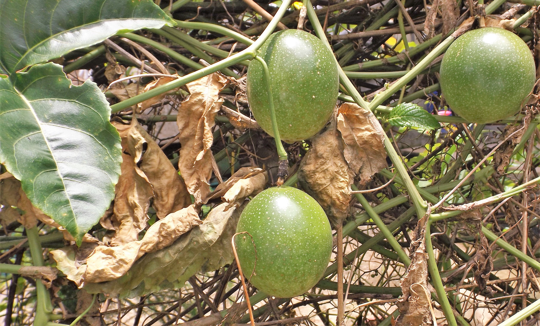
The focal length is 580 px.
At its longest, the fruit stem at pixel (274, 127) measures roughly 76 mm.
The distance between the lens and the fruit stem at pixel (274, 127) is 337 mm.
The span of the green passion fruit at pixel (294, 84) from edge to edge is 54 mm.
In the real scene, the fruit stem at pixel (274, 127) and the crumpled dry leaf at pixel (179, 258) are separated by 102 mm, point to point.
